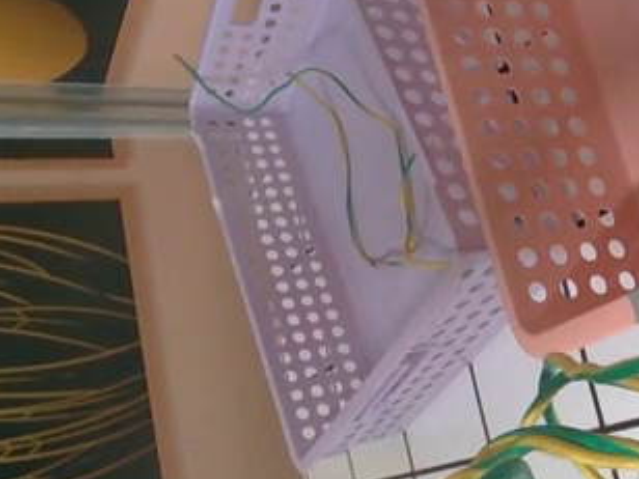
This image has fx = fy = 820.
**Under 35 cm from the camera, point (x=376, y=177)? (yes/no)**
No

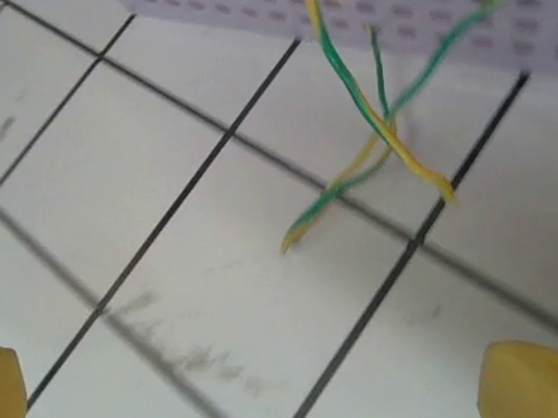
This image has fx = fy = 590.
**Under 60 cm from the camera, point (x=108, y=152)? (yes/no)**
Yes

